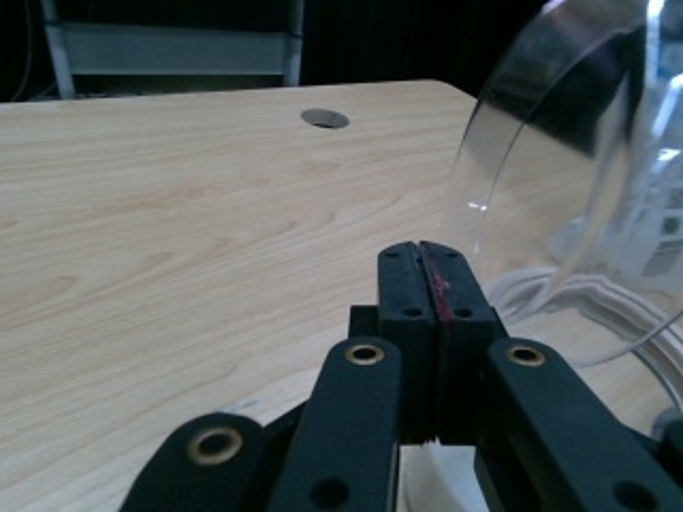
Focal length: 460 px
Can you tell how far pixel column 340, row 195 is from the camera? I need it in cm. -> It's 36.0 cm away.
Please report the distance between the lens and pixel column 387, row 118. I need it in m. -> Maybe 0.502 m.
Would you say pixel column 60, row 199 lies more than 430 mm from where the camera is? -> no
